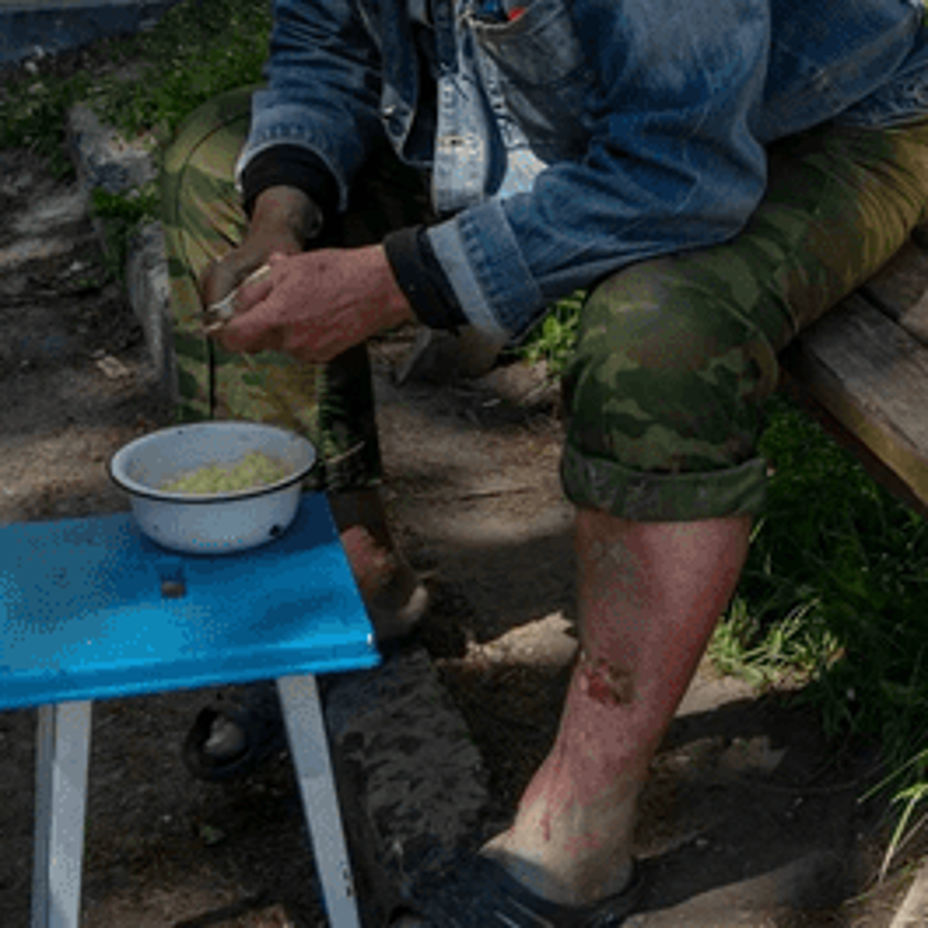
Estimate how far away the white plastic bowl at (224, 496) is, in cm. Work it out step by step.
Endpoints: (109, 467), (314, 467)
True span ≈ 24.4 cm
Span in the image = 314 - 109 = 205 px
Focal length ≈ 2240 px
Distance = focal length × true span / span in the image = 2240 × 24.4 / 205 = 266.6 cm
